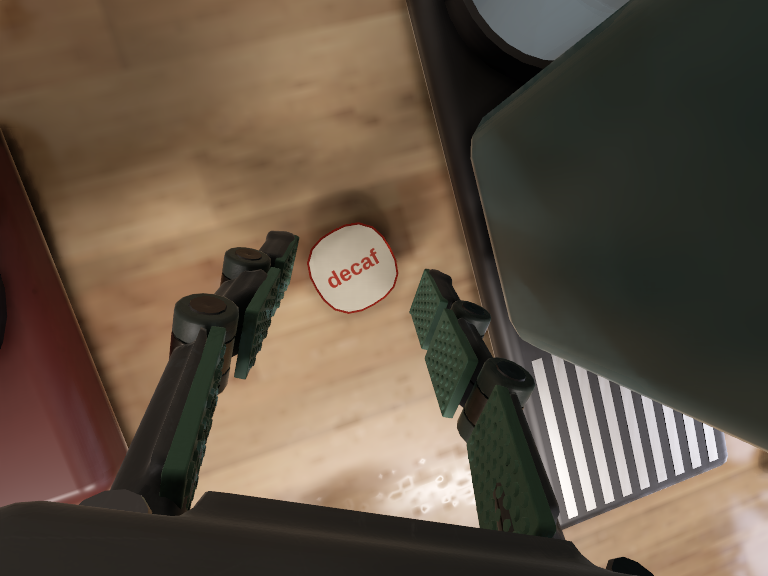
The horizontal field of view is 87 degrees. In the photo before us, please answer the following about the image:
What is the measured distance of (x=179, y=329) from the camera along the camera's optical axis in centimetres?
10.1

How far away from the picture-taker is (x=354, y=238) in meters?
0.196

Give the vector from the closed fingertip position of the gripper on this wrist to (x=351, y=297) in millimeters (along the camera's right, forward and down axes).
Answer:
(-5, 29, 2)

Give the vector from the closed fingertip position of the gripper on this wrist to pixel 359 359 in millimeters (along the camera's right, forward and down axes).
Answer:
(-3, 59, 38)

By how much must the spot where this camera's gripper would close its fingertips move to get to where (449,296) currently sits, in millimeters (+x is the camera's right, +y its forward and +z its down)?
(38, -7, 1)

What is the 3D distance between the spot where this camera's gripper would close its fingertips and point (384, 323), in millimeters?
63

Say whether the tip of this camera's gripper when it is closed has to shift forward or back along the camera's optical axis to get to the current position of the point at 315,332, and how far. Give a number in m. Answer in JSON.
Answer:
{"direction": "forward", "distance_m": 0.054}

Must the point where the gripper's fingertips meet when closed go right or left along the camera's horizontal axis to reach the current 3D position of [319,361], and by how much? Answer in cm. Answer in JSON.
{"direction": "left", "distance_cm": 2.5}

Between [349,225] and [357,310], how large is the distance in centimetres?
4.2

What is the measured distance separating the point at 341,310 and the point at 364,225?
0.142 feet

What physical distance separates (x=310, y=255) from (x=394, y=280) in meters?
0.043

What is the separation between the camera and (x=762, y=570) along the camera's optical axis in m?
0.292

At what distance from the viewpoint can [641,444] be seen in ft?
0.773

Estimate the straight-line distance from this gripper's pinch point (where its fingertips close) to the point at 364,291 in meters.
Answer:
0.029

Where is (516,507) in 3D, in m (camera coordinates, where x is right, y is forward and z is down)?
(0.027, 0.083, 0.045)

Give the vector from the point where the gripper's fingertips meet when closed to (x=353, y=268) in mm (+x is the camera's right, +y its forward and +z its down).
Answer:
(-4, 27, -12)

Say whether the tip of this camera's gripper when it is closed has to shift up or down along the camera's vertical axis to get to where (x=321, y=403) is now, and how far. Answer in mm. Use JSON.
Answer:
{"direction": "down", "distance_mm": 63}

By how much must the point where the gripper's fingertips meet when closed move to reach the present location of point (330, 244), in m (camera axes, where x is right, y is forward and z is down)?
(-0.015, 0.024, -0.024)

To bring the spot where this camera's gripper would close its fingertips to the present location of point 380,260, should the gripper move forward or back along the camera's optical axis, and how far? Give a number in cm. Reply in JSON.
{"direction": "forward", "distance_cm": 2.9}

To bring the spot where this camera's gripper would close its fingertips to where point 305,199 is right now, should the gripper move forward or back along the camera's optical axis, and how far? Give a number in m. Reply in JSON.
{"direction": "forward", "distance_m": 0.046}
